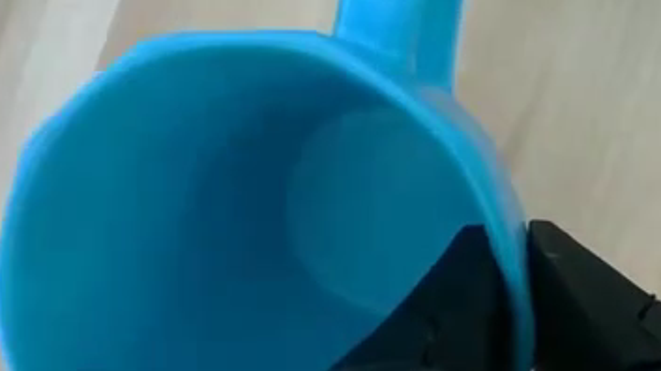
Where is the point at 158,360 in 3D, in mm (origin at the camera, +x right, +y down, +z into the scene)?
(-33, 35, 132)

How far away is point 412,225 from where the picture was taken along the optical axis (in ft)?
0.47

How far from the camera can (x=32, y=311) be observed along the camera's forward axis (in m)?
0.12

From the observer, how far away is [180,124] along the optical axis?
0.12m

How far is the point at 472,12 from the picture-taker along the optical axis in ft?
1.19

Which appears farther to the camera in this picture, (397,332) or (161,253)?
(161,253)

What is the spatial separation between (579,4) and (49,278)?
12.84 inches

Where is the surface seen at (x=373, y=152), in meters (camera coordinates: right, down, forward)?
(0.011, -0.008, 0.144)

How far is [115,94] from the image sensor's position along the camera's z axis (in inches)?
4.38

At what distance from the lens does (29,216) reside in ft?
0.39

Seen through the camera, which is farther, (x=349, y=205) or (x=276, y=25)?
(x=276, y=25)

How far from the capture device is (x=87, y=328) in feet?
0.41

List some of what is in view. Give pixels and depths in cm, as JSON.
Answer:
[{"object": "light-blue mug", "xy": [242, 207], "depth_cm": 15.0}]

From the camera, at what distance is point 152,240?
137 mm

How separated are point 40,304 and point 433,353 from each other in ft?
0.28

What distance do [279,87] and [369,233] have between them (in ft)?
0.14

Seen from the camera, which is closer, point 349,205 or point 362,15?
point 362,15
